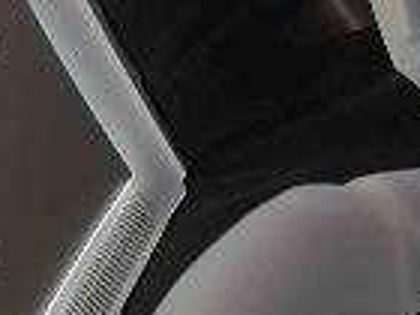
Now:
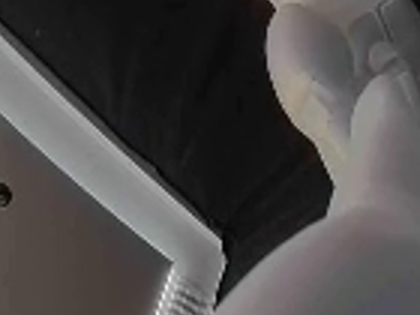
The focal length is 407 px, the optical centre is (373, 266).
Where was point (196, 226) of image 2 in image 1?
[164, 147]
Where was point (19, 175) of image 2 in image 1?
[6, 27]
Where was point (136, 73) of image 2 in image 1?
out of view
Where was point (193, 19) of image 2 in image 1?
out of view
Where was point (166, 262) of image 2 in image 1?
[126, 172]
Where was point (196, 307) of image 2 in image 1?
[145, 226]
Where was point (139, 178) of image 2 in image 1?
[121, 79]
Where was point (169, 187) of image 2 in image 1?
[147, 100]
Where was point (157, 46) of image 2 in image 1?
out of view
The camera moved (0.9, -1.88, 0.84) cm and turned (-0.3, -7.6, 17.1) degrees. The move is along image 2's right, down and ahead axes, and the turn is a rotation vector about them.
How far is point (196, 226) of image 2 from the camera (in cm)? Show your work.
Match in image 1: (164, 147)
Lens distortion: too large to triangulate
Depth ~ 150.2 cm
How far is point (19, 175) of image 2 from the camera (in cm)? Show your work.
Match in image 1: (6, 27)
Lens distortion: too large to triangulate
Depth ~ 100.3 cm
